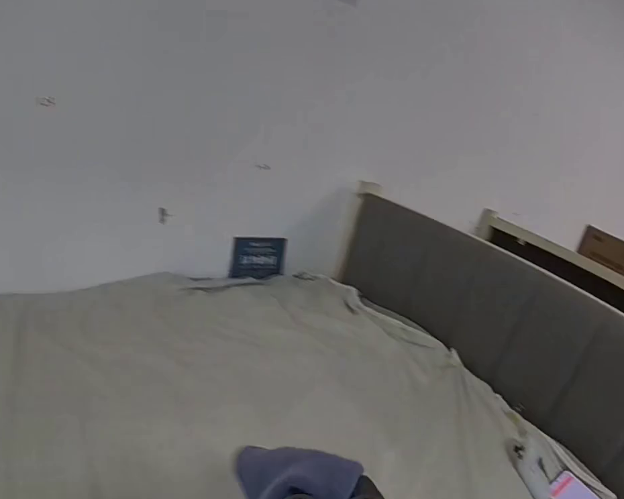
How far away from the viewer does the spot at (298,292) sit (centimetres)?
The spot at (298,292) sits about 109.0 cm away.
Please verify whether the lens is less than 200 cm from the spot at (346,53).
yep
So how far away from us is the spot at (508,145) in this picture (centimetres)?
Approximately 164.1 cm.
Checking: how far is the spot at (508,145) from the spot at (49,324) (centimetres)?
roughly 189.1 cm
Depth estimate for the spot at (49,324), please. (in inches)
Approximately 26.8 in.
